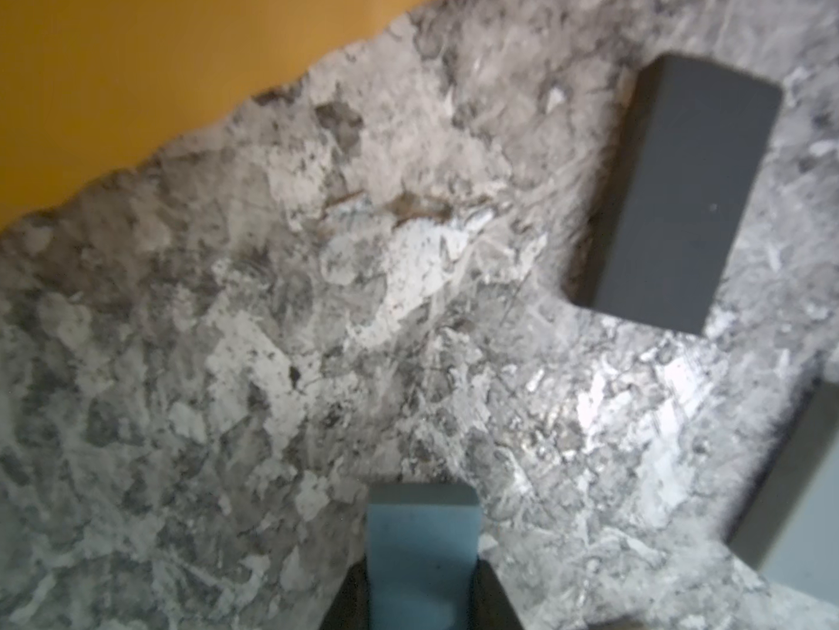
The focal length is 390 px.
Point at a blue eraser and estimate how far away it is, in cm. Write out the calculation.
Pixel: (425, 519)
Edge pixels: (369, 586), (469, 586)
Apparent size = 469 - 369 = 100 px
Physical size ≈ 2.1 cm
Distance = focal length × physical size / apparent size = 390 × 2.1 / 100 = 8.2 cm
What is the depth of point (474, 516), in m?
0.08
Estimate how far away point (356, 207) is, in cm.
7.7
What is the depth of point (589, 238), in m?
0.08
